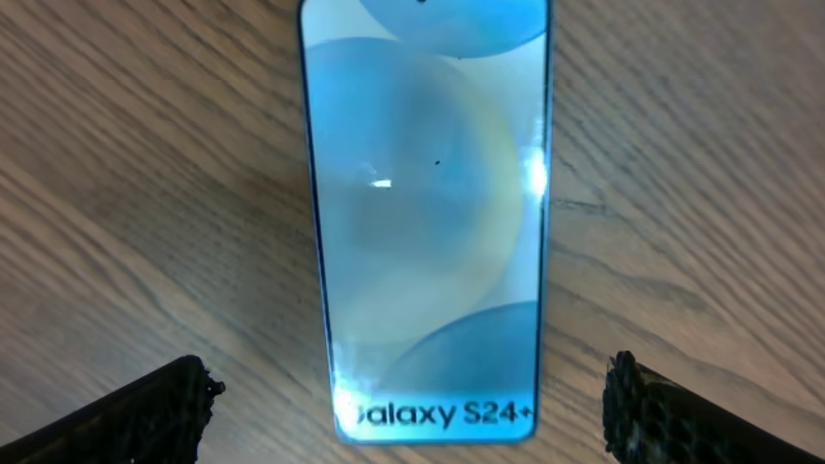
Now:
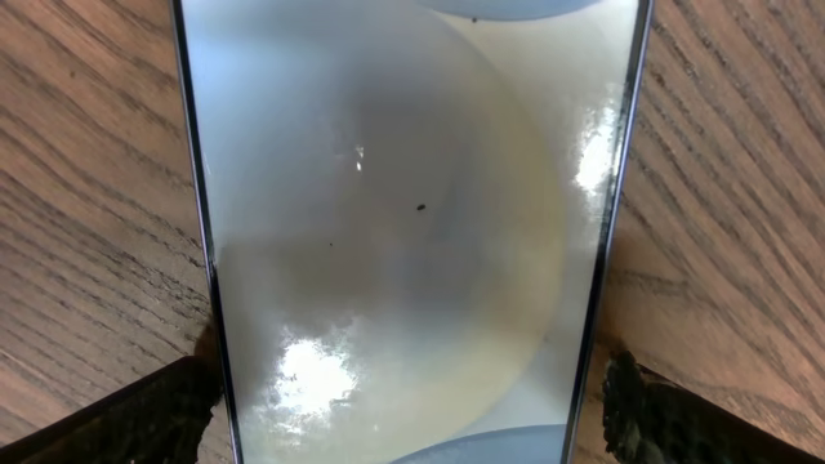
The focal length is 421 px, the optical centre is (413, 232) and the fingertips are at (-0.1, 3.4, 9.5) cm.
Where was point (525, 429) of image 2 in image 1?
[511, 305]
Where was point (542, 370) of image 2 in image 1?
[515, 269]
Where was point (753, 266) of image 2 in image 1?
[644, 192]
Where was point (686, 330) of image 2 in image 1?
[610, 238]
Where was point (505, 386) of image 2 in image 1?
[493, 280]
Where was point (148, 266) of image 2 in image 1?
[273, 216]
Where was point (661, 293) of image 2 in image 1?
[590, 213]
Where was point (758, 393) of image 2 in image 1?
[666, 282]
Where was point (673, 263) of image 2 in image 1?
[594, 193]
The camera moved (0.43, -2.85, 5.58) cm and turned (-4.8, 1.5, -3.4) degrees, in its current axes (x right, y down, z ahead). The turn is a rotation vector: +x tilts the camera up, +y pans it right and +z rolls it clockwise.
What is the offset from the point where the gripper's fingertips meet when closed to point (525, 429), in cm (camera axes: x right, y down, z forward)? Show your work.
Match in image 1: (511, 305)
Lens distortion: small
Without the rotation = (511, 305) rotated by (4.8, -1.5, 3.4) degrees = (495, 274)
Parallax in y = 274 − 429 = -155 px
Pixels from centre = 274 − 232 = 42 px
Depth = (focal length × move down − pixels from centre × move ahead) / parallax = (421 × (-2.85) − 42 × 5.58) / (-155) = (-1199.85 − 234.36) / (-155) = -1434.21 / (-155) = 9.3 cm
Right of the camera = (x − centre x) × depth / focal length = (525 − 413) × 9.3 / 421 = 2.5 cm
Down from the camera = (y − centre y) × depth / focal length = (429 − 232) × 9.3 / 421 = 4.4 cm
Offset = (right, down, depth) − fingertips = (2.5, 4.4, 9.3) − (-0.1, 3.4, 9.5) = (2.6, 1.0, -0.2) cm
Would closing now pinch that exact spot? maybe
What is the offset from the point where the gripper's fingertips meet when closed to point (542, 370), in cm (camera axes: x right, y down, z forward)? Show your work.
Match in image 1: (515, 269)
Lens distortion: small
Without the rotation = (515, 269) rotated by (4.8, -1.5, 3.4) degrees = (502, 239)
Parallax in y = 239 − 370 = -131 px
Pixels from centre = 239 − 232 = 7 px
Depth = (focal length × move down − pixels from centre × move ahead) / parallax = (421 × (-2.85) − 7 × 5.58) / (-131) = (-1199.85 − 39.06) / (-131) = -1238.91 / (-131) = 9.5 cm
Right of the camera = (x − centre x) × depth / focal length = (542 − 413) × 9.5 / 421 = 2.9 cm
Down from the camera = (y − centre y) × depth / focal length = (370 − 232) × 9.5 / 421 = 3.1 cm
Offset = (right, down, depth) − fingertips = (2.9, 3.1, 9.5) − (-0.1, 3.4, 9.5) = (3.0, -0.3, 0.0) cm
Would closing now pinch that exact spot? maybe
